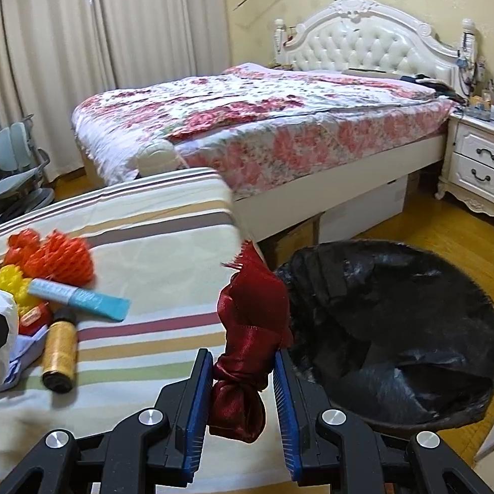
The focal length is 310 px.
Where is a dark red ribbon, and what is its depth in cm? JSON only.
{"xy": [251, 325], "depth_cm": 11.8}
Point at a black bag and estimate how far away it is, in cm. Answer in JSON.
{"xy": [394, 330], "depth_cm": 38.1}
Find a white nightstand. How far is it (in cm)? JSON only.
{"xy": [490, 169], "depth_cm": 117.9}
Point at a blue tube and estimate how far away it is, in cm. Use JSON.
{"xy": [82, 300], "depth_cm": 22.7}
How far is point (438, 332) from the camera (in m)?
0.343
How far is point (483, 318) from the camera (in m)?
0.287
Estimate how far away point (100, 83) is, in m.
2.141
